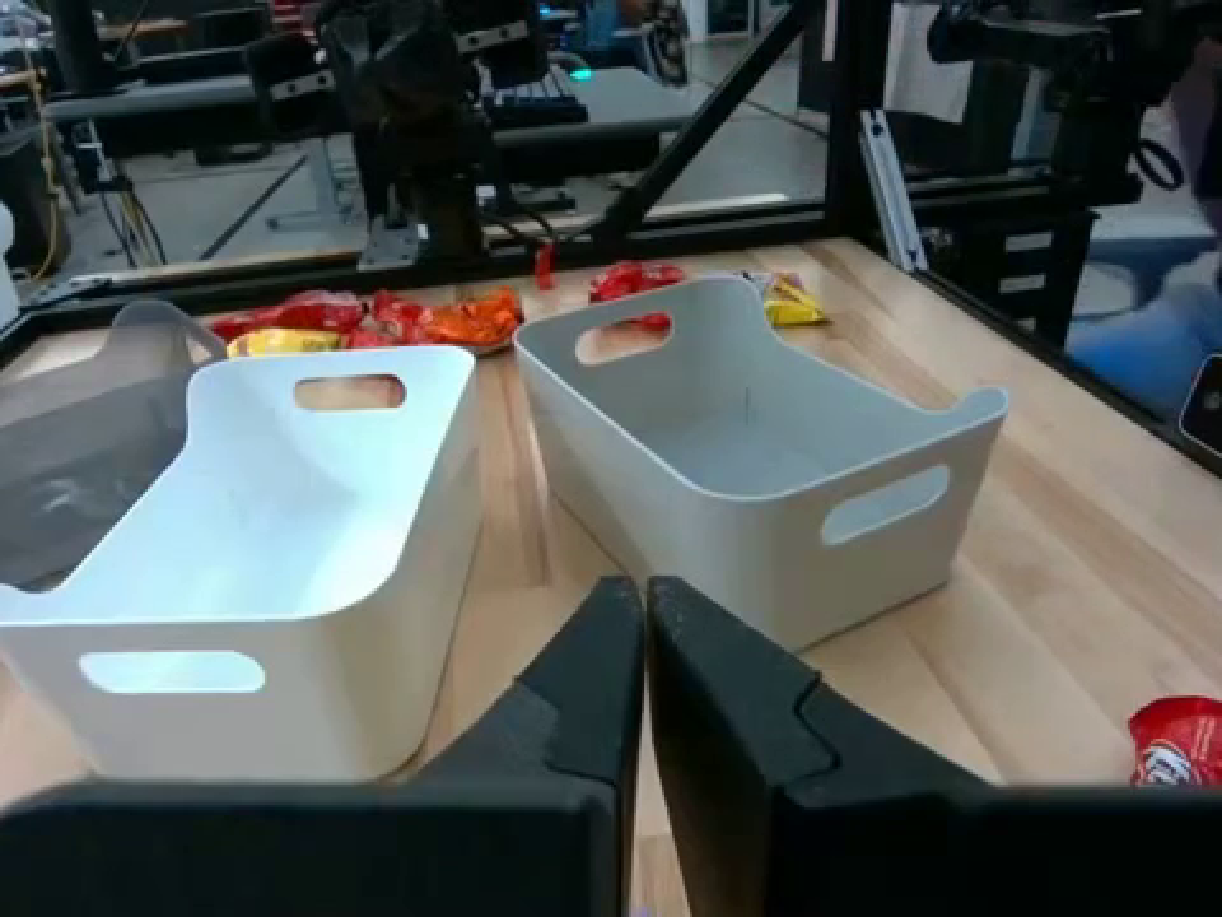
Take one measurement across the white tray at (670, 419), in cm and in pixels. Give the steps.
True size ≈ 19.5 cm
Edge pixels: (520, 358), (955, 545)
Size in the image = √((955 - 520)² + (545 - 358)²) = 473 px
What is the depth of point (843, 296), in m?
0.628
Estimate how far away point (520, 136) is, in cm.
101.9
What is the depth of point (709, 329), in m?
0.453
